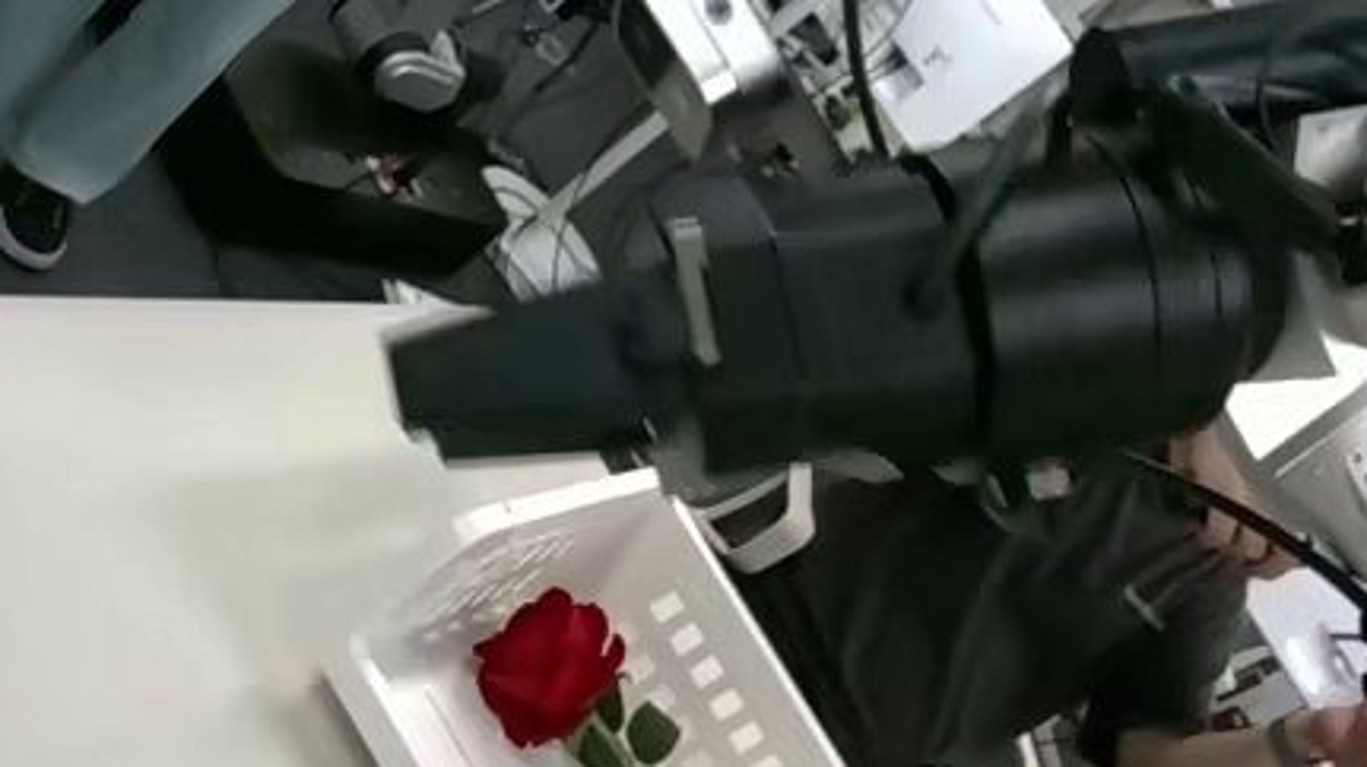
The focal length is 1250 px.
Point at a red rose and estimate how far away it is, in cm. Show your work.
Position in the image: (550, 667)
Opposite edges: (497, 713), (608, 619)
Size in the image = sqrt((608 - 497)**2 + (713 - 619)**2) = 145 px
True size ~ 8.3 cm
Distance = focal length * true size / size in the image = 1250 * 8.3 / 145 = 71.6 cm
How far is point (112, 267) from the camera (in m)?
1.842
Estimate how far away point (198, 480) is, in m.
0.640
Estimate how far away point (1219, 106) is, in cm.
29.2
